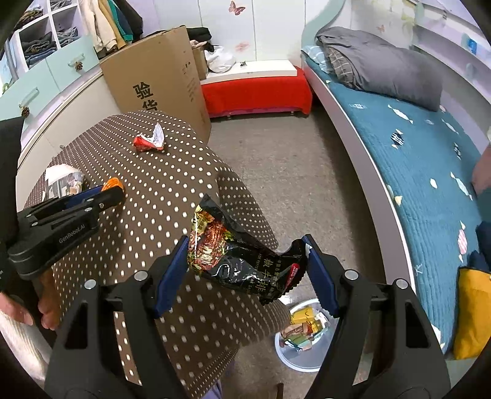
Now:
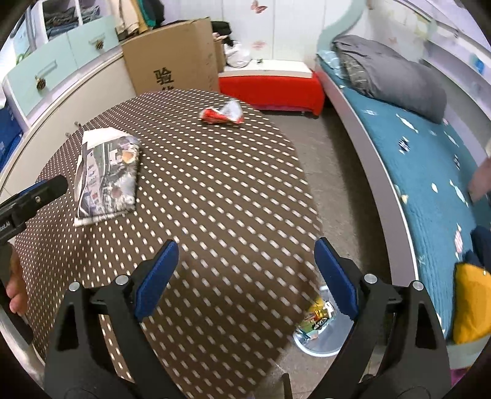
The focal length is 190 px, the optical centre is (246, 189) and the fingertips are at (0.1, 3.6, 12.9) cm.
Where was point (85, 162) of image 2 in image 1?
[48, 197]
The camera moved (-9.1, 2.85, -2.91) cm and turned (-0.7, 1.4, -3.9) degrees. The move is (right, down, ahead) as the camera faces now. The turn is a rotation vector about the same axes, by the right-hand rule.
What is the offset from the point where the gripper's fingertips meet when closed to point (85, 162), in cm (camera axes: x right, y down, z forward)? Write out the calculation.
In image 1: (48, 197)
Lens distortion: too large to triangulate
Depth by eye ≈ 19.2 cm
Right of the camera ≈ -22.7 cm
Down from the camera ≈ -3.8 cm
Offset = (right, down, depth) - fingertips = (-22.7, -3.8, 19.2) - (0.1, 3.6, 12.9) = (-22.8, -7.4, 6.3) cm
Would closing now pinch that exact spot? no
